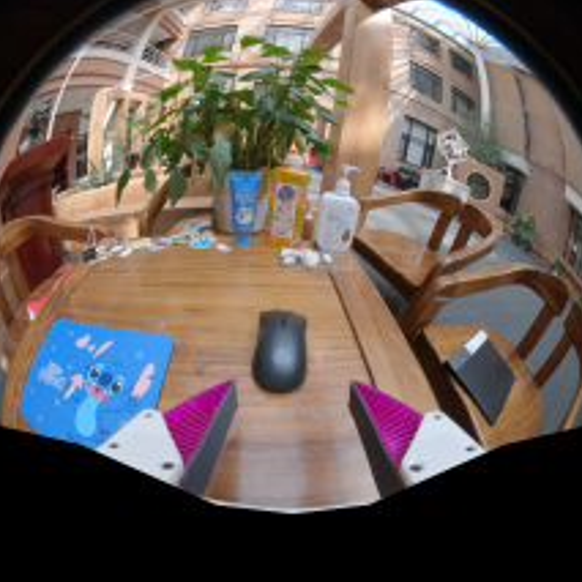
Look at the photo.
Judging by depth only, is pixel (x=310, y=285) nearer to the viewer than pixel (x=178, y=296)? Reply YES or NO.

NO.

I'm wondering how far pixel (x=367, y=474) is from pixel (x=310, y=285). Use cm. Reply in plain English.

approx 31.7 cm

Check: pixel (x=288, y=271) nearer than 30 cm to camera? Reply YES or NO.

NO.

